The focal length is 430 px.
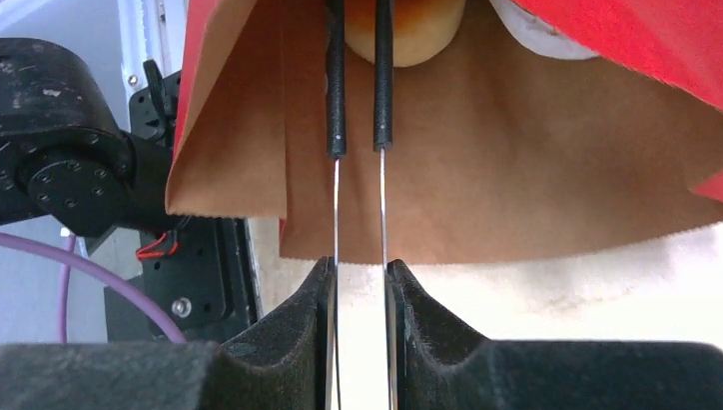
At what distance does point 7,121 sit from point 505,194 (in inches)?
9.64

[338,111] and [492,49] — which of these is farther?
[492,49]

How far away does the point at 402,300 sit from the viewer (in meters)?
0.10

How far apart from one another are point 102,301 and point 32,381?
14.27 inches

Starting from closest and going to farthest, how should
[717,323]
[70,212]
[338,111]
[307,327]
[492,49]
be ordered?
[307,327], [338,111], [717,323], [70,212], [492,49]

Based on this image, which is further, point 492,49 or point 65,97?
point 492,49

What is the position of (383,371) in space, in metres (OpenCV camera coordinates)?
(0.013, 0.099, 0.253)

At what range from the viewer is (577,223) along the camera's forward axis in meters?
0.23

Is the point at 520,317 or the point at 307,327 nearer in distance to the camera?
the point at 307,327

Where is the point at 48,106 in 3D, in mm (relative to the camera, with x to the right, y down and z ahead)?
(-147, -46, 205)

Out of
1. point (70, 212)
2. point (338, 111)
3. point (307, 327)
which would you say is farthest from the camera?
point (70, 212)

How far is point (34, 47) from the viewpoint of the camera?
0.22 meters

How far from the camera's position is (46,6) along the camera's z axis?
445 mm

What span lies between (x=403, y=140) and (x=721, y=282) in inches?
6.99

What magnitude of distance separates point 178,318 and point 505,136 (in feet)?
0.81

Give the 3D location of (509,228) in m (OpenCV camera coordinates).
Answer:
(0.083, 0.013, 0.240)

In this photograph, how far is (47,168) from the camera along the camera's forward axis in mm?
203

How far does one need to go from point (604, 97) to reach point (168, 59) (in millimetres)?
333

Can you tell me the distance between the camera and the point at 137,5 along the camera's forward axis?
0.39 m

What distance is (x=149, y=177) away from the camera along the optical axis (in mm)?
265

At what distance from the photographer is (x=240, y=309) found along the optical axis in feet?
0.95

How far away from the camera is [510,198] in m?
0.24

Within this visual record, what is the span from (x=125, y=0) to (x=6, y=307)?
0.29 metres
